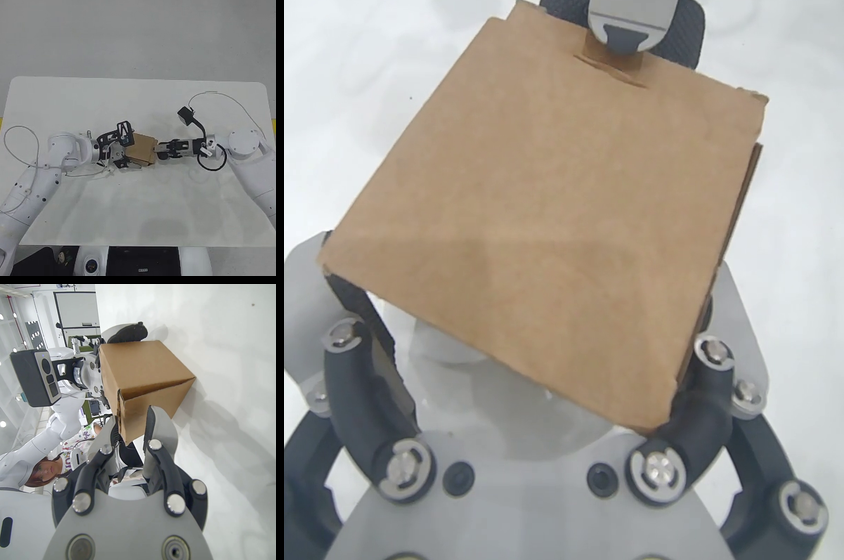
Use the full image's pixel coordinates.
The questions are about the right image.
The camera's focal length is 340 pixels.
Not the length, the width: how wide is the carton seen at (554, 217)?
About 8.2 cm.
